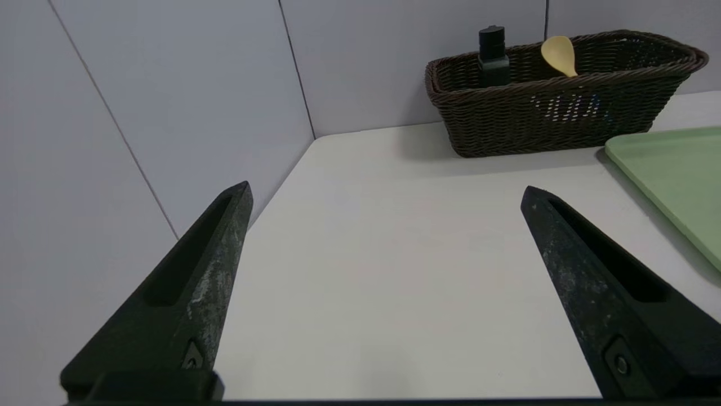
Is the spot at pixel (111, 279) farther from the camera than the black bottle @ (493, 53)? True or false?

False.

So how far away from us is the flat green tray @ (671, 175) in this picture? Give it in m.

Depth: 0.366 m.

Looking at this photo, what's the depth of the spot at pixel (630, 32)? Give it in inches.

The spot at pixel (630, 32) sits about 19.5 in away.

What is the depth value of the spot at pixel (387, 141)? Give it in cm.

Close to 61.0 cm.

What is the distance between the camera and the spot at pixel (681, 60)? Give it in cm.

Roughly 37.3 cm.

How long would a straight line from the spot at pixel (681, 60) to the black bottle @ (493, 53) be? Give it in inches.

~7.5 in

